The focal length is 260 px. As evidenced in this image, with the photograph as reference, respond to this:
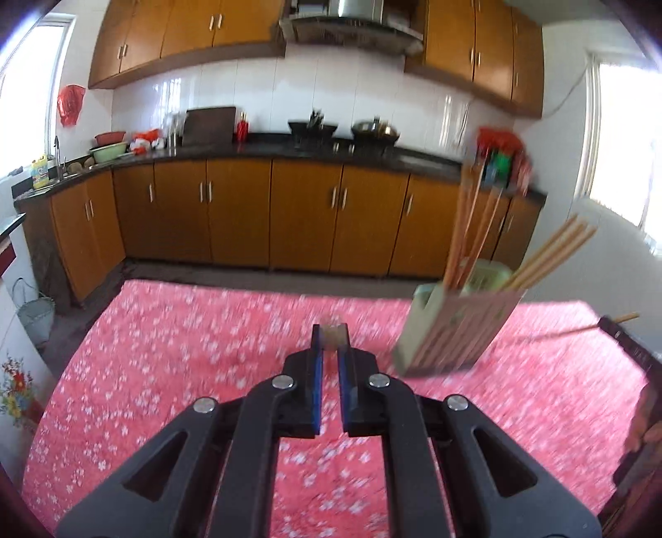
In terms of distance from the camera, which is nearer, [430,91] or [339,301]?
[339,301]

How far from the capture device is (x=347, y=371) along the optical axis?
0.283ft

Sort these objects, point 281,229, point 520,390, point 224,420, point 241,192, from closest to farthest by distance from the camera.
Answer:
point 224,420 < point 520,390 < point 241,192 < point 281,229

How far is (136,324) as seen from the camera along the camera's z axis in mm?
293

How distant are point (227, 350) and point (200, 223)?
129.3 cm

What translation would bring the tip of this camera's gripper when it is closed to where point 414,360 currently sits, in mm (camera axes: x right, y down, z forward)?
(99, 70, 141)

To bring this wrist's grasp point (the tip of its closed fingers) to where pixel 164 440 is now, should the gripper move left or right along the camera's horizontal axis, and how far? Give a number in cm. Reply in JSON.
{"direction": "left", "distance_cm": 4.5}

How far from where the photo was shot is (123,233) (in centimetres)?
134.1

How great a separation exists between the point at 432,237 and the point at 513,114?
1484 mm

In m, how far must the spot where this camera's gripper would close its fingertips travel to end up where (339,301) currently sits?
0.281

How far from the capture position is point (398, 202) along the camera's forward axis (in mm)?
1353

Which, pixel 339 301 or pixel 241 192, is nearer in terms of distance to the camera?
pixel 339 301

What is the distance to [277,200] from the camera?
1.319 m

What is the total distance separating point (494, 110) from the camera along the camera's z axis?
59.14 inches

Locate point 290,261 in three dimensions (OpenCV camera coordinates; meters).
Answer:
(-0.234, -0.054, 1.523)

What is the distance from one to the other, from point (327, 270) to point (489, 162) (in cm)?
154.6

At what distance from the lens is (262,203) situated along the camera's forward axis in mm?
1324

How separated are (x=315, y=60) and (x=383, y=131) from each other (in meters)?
0.784

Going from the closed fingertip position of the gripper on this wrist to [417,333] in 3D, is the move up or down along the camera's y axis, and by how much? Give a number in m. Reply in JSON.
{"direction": "down", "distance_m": 0.033}

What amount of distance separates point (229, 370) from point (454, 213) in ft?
4.926

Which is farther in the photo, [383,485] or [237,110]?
[237,110]

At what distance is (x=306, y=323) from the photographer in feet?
1.181

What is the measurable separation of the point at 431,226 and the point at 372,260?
42.6 cm

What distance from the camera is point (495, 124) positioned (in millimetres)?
1570

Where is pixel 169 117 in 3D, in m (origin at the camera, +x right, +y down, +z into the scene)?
(-1.193, -1.137, 1.360)

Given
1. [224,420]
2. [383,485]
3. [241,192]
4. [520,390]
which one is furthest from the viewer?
[241,192]

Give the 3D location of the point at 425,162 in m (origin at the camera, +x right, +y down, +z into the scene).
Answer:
(0.706, -0.794, 1.660)
